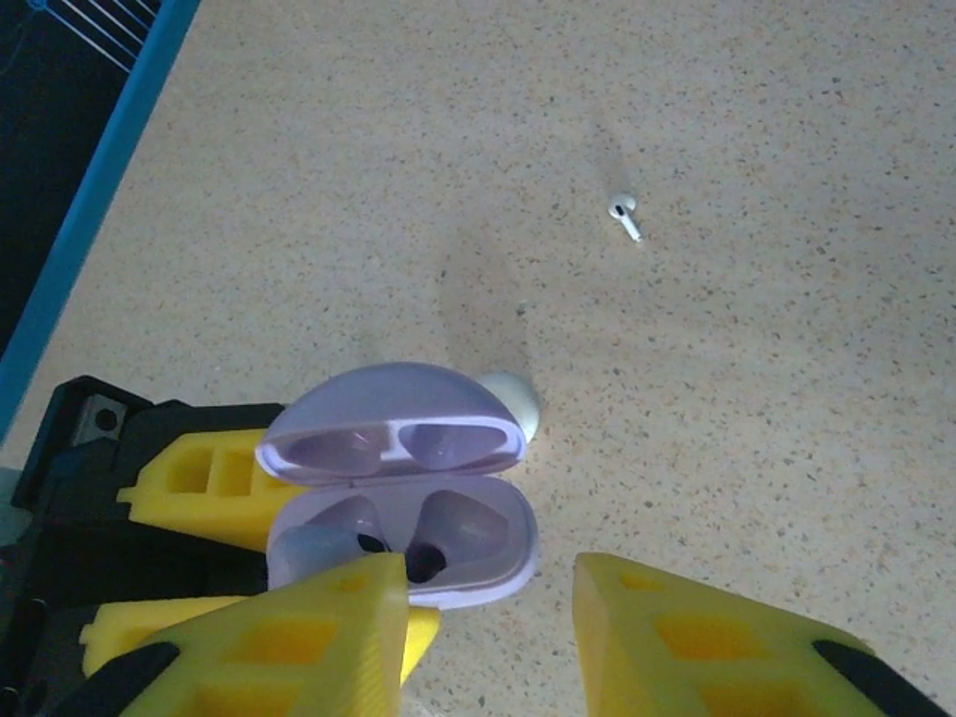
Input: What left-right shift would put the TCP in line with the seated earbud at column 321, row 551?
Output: Left 2.7 cm
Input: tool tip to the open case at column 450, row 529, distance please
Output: Roughly 1.4 cm
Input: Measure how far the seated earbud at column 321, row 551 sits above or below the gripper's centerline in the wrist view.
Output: Up 0.3 cm
